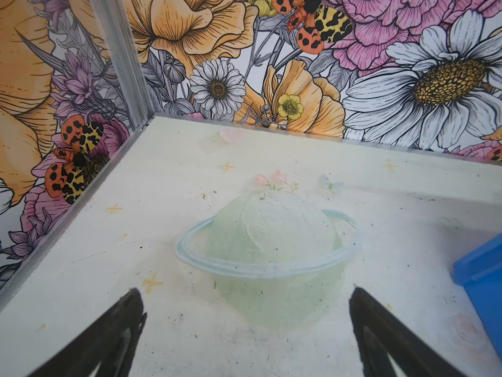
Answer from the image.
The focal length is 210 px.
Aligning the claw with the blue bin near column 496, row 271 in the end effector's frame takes 28.0 centimeters right and 10.2 centimeters down.
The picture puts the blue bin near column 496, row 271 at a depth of 23.7 centimeters.
